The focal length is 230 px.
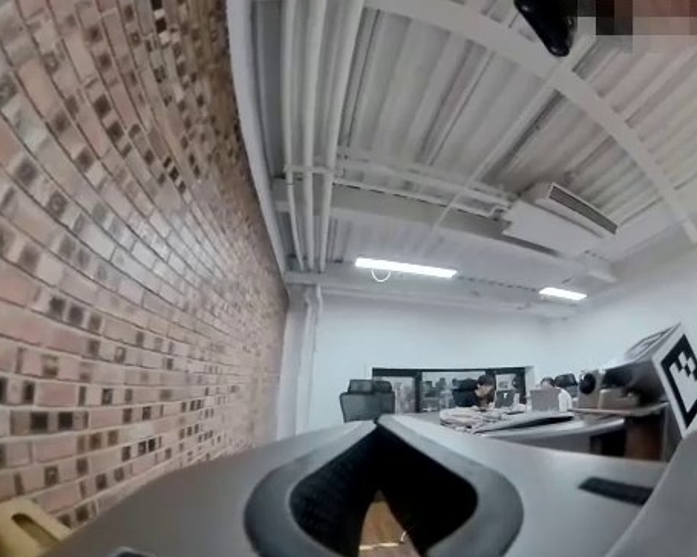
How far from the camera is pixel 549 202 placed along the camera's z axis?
66.02 inches

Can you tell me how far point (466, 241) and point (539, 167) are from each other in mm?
1117

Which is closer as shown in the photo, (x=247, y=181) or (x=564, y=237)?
(x=247, y=181)

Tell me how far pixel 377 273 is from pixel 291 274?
123.2 cm

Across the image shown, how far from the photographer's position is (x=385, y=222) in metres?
2.307

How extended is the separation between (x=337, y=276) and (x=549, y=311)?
4066 millimetres

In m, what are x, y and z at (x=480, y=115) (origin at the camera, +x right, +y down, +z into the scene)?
(0.974, -1.299, 1.454)

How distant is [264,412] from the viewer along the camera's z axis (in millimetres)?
2127

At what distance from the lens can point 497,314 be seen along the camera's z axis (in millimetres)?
3777

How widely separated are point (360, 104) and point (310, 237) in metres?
1.295

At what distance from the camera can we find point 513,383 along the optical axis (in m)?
3.278

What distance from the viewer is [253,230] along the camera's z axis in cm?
167.6

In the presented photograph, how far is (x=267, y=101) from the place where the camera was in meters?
1.498

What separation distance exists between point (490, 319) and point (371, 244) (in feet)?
8.665

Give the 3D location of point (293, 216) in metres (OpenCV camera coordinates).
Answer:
(-0.486, -0.549, 2.023)

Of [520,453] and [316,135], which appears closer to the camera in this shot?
[520,453]

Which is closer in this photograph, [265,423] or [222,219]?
[222,219]

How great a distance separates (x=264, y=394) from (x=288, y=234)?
188.5cm

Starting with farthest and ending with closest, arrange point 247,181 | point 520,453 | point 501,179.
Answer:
point 501,179, point 247,181, point 520,453

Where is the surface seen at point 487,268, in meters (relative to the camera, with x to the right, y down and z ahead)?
(2.176, -0.195, 3.274)

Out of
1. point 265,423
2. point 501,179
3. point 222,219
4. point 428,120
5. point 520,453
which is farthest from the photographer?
point 265,423

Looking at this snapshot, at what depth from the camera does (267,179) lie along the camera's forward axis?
177.9cm

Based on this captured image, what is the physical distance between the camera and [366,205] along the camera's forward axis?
224.1 centimetres
